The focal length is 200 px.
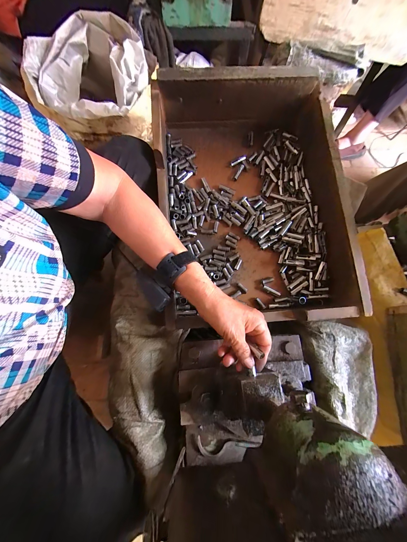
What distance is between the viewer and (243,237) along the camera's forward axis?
43.3 centimetres

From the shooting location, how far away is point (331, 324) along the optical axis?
1.242 feet

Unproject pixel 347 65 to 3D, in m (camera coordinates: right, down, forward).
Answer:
(0.534, -0.761, 0.746)

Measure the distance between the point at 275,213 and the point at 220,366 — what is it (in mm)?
318

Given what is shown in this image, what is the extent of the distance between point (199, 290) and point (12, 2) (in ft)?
3.428

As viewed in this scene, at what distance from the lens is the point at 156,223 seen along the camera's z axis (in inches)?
11.57

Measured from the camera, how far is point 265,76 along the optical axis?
38.6cm

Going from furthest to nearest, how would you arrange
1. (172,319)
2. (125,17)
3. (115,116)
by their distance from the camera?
(125,17), (115,116), (172,319)

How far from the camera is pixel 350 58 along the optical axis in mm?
726

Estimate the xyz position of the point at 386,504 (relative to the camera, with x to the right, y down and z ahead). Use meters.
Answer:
(0.091, 0.117, 0.101)

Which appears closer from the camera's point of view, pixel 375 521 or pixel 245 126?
pixel 375 521

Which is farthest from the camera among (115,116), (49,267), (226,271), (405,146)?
(405,146)

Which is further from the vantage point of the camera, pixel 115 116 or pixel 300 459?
pixel 115 116

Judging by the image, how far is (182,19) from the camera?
64.4 cm

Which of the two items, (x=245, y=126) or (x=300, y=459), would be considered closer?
(x=300, y=459)

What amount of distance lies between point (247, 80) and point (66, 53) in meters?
0.624

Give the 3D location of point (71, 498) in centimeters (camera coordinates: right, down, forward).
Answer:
(-16.0, 27.5, 24.4)

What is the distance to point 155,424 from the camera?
335 millimetres

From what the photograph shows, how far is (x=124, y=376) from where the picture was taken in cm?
34.4

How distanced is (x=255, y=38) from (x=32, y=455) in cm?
130.3

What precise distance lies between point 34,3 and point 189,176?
757 millimetres

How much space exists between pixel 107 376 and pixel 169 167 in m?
0.744

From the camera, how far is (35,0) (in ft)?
1.935
